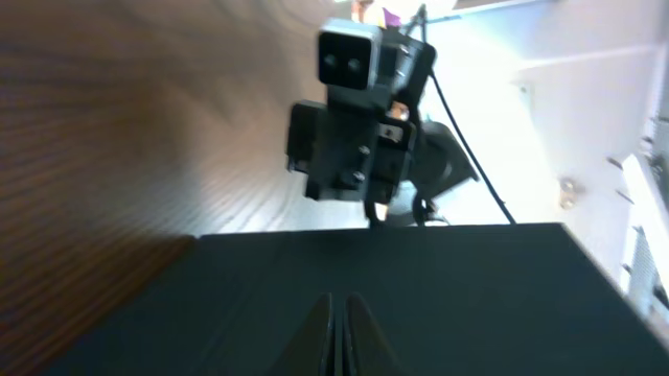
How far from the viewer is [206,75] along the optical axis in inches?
11.75

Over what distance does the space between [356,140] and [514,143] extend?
3.869 meters

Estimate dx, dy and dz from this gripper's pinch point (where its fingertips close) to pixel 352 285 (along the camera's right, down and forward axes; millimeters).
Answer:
(9, 15, 75)

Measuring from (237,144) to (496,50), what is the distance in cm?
371.7

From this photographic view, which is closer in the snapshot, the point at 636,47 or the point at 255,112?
the point at 255,112

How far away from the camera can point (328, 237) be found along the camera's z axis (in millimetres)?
222

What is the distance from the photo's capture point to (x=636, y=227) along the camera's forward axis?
3.459m

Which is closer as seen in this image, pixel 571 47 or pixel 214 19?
pixel 214 19

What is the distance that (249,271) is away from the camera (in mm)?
207

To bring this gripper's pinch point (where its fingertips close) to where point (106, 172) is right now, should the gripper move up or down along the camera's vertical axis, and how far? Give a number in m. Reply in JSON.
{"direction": "up", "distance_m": 0.043}

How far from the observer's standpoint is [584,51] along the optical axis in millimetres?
3228

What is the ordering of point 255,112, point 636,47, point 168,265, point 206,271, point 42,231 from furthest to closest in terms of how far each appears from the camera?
1. point 636,47
2. point 255,112
3. point 168,265
4. point 206,271
5. point 42,231

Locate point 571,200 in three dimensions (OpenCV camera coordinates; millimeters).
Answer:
(2528, 119, 3630)

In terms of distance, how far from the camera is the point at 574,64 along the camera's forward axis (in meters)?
3.272

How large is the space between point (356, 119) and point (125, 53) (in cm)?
15.9

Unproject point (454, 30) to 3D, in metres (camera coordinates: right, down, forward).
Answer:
(1.180, -1.593, 3.396)

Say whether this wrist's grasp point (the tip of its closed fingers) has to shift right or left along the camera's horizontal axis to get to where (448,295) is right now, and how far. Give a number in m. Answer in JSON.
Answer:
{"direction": "right", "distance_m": 0.051}

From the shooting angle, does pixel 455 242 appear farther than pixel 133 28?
No

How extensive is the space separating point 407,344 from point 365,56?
0.597 feet

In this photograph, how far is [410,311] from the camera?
145mm

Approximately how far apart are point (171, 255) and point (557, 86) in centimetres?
403.2

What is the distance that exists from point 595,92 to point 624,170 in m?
0.874

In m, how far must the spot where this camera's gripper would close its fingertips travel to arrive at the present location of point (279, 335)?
0.065

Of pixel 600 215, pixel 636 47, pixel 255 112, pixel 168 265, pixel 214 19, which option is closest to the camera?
pixel 168 265

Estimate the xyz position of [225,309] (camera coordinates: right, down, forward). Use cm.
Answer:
(-5.7, 6.2, 17.4)

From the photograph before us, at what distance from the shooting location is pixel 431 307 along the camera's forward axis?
0.477ft

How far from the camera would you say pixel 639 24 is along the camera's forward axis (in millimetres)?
3086
